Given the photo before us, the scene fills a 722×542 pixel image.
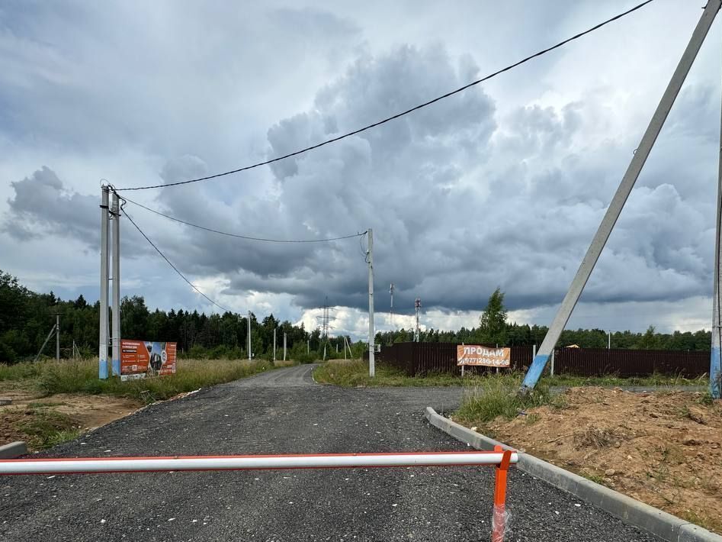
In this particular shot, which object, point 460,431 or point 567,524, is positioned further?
point 460,431

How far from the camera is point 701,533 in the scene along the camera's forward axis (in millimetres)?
3545

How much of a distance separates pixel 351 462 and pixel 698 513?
3343mm

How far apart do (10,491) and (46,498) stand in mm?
569

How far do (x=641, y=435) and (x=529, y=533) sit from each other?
3.05 meters

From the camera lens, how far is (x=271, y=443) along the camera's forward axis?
25.2 ft

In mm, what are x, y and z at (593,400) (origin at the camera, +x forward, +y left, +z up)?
(8354, -4097, -2278)

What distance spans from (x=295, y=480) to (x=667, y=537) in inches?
144

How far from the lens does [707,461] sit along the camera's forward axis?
5.16m

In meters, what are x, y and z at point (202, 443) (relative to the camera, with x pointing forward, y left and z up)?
(7.76, 2.50, -2.73)

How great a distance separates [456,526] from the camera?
161 inches

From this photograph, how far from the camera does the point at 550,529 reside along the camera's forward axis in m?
4.07

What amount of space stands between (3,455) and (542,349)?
935cm

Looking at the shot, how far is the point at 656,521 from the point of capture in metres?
3.95

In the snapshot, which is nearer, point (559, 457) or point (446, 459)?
point (446, 459)

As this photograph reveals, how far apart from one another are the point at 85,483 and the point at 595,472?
18.9 feet

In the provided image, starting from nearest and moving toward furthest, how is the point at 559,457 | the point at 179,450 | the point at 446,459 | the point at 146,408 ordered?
the point at 446,459 → the point at 559,457 → the point at 179,450 → the point at 146,408

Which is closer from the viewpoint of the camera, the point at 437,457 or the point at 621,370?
the point at 437,457

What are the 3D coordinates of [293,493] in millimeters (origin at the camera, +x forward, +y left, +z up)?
(5047, 698, -2311)

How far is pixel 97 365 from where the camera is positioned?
736 inches

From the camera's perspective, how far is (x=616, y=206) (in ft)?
32.5

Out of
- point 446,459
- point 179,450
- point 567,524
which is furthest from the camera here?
point 179,450

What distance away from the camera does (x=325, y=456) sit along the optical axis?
9.24 feet
